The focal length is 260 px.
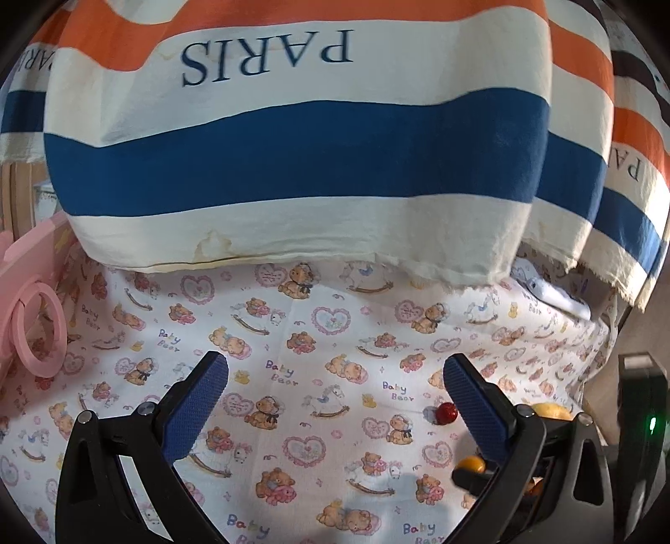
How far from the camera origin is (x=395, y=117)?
135 millimetres

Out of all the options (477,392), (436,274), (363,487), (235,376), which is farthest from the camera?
(235,376)

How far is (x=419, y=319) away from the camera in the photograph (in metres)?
0.24

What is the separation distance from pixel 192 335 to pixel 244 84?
9.69 inches

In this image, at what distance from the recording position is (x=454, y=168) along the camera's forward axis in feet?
0.39

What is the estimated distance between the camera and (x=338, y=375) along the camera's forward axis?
0.27m

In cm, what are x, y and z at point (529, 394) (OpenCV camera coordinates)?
(32.1, 18.9, 29.8)

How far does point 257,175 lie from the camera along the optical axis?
0.15m

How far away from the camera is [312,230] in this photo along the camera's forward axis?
6.46 inches

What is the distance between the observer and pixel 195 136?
0.456ft

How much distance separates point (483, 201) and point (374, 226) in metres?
0.07

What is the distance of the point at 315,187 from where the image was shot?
15.3 cm

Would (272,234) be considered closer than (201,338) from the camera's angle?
Yes

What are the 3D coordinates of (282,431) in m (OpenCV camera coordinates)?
(-0.045, 0.132, 0.192)

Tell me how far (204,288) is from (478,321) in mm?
279

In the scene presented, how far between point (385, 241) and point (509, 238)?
0.08 meters

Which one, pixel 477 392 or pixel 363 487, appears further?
pixel 363 487

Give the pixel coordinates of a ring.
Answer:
(40, 331)
